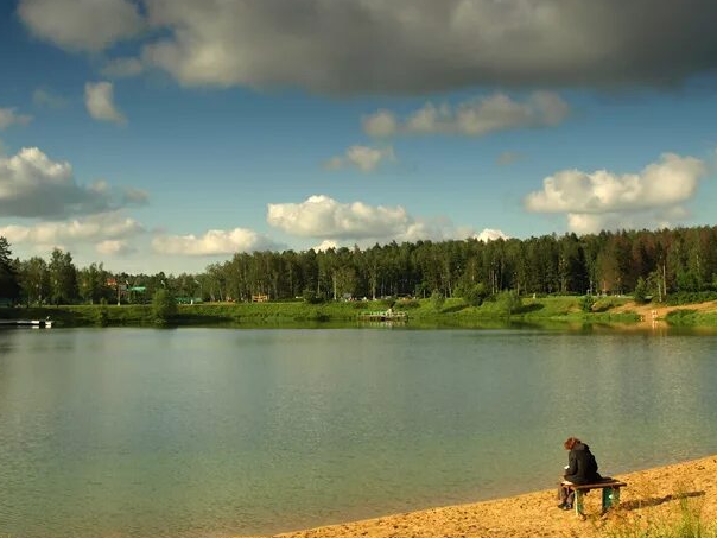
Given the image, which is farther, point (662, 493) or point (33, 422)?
point (33, 422)

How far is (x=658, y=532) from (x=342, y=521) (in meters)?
10.5

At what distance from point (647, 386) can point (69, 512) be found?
3595cm

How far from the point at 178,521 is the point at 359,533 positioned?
18.5ft

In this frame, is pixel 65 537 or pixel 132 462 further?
pixel 132 462

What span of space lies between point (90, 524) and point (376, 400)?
24.0m

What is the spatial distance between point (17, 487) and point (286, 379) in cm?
3065

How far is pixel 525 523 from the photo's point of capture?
56.5 ft

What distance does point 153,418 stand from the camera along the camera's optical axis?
1453 inches

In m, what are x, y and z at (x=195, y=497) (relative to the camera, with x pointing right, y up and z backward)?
(-5.05, -7.05, -22.41)

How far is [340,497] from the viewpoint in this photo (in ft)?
72.4

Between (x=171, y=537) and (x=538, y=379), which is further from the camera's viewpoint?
(x=538, y=379)

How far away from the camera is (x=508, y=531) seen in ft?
53.5

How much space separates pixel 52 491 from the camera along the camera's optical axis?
23.0 meters

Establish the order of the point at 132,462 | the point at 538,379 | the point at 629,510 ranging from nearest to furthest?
the point at 629,510
the point at 132,462
the point at 538,379

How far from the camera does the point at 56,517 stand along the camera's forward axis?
20.4 metres

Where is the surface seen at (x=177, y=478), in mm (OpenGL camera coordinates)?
(-6154, -7110, -24619)

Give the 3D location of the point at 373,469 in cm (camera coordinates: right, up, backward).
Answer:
(51, -701, -2538)

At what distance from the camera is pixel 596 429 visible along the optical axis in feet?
104

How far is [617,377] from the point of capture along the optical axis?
50829mm

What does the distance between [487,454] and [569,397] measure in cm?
1587

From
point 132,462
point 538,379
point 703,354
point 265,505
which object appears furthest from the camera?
point 703,354

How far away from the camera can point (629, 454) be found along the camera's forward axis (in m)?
26.9
